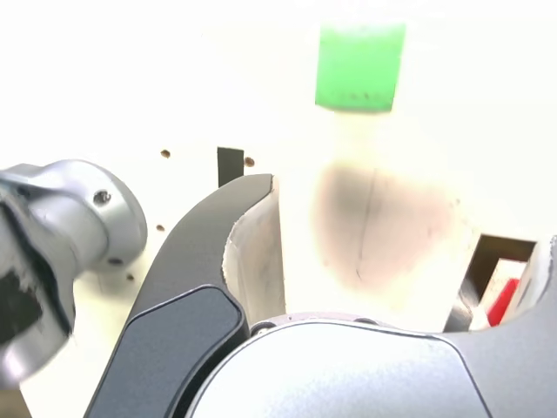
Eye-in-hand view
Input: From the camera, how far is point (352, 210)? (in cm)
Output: 24 centimeters from the camera.
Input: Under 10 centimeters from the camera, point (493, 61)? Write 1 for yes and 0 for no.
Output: 0
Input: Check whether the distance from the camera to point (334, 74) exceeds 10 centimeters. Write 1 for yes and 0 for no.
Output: 1
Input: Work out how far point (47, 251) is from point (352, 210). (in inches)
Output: roughly 8 inches
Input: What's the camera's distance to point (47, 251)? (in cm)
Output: I'd say 21 centimeters.
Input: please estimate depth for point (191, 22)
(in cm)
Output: I'd estimate 21 centimeters.
